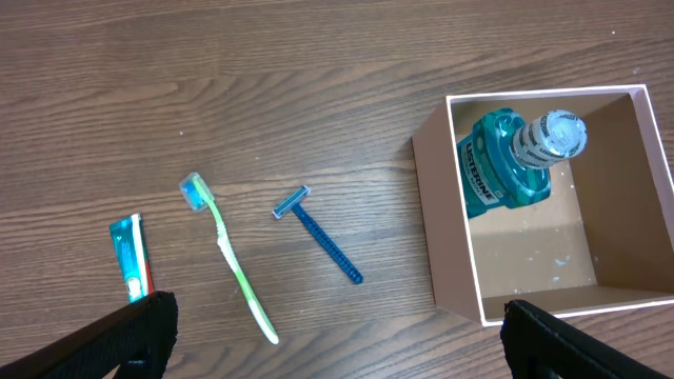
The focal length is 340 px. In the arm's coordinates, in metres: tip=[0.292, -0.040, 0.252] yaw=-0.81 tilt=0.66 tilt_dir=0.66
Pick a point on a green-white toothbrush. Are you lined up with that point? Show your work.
Green-white toothbrush: pixel (200, 199)
Spot straight below the gripper: (316, 273)
Gap right in the picture ~ -0.119 m
Gap up in the picture ~ 0.073 m
Picture right, in the arm's axes = (cos(yaw), sin(yaw)) = (cos(-0.81), sin(-0.81)) = (0.689, -0.724)
Picture up, in the arm's axes = (-sin(yaw), cos(yaw)) = (0.724, 0.689)
Move = gap right * picture right + gap up * picture up = -0.119 * (0.689, -0.724) + 0.073 * (0.724, 0.689) = (-0.029, 0.136) m
Goal = tip + move = (0.292, -0.040) + (-0.029, 0.136) = (0.263, 0.096) m
Length of the move = sqrt((-0.029)**2 + 0.136**2) = 0.139 m
Lined up (within 0.02 m)? 0.139 >= 0.02, so no
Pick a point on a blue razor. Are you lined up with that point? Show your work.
Blue razor: pixel (291, 204)
Spot straight below the gripper: (316, 273)
Gap right in the picture ~ -0.027 m
Gap up in the picture ~ 0.069 m
Picture right, in the arm's axes = (cos(yaw), sin(yaw)) = (cos(-0.81), sin(-0.81)) = (0.689, -0.724)
Picture up, in the arm's axes = (-sin(yaw), cos(yaw)) = (0.724, 0.689)
Move = gap right * picture right + gap up * picture up = -0.027 * (0.689, -0.724) + 0.069 * (0.724, 0.689) = (0.031, 0.067) m
Goal = tip + move = (0.292, -0.040) + (0.031, 0.067) = (0.323, 0.027) m
Length of the move = sqrt(0.031**2 + 0.067**2) = 0.074 m
Lined up (within 0.02 m)? 0.074 >= 0.02, so no
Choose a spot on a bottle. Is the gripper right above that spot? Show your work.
Bottle: pixel (509, 152)
Spot straight below the gripper: (316, 273)
Gap right in the picture ~ 0.133 m
Gap up in the picture ~ 0.090 m
Picture right, in the arm's axes = (cos(yaw), sin(yaw)) = (cos(-0.81), sin(-0.81)) = (0.689, -0.724)
Picture up, in the arm's axes = (-sin(yaw), cos(yaw)) = (0.724, 0.689)
Move = gap right * picture right + gap up * picture up = 0.133 * (0.689, -0.724) + 0.090 * (0.724, 0.689) = (0.157, -0.034) m
Goal = tip + move = (0.292, -0.040) + (0.157, -0.034) = (0.449, -0.074) m
Length of the move = sqrt(0.157**2 + (-0.034)**2) = 0.161 m
Lined up (within 0.02 m)? 0.161 >= 0.02, so no
